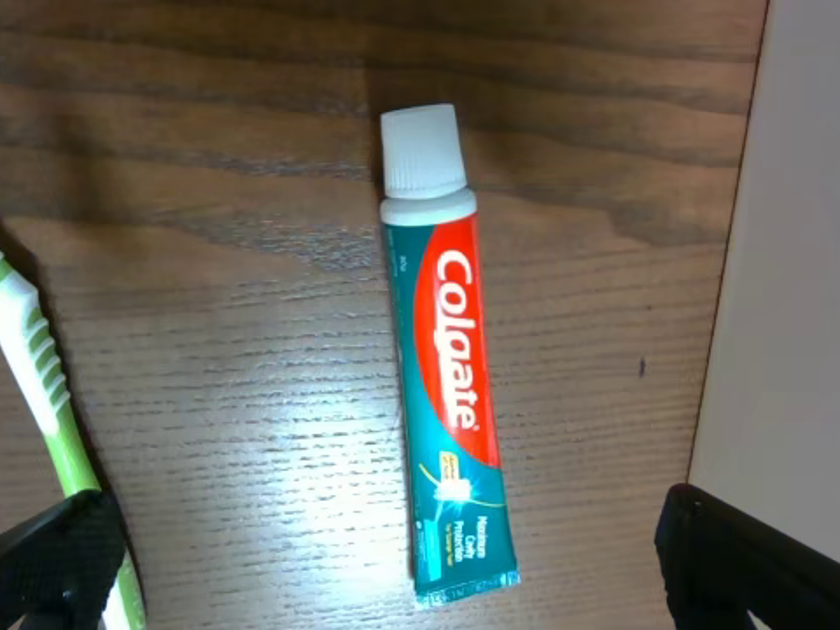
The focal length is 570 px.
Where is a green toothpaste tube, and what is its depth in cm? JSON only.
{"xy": [466, 566], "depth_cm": 17.0}
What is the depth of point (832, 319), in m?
0.128
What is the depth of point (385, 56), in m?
0.128
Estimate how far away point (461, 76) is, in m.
0.132
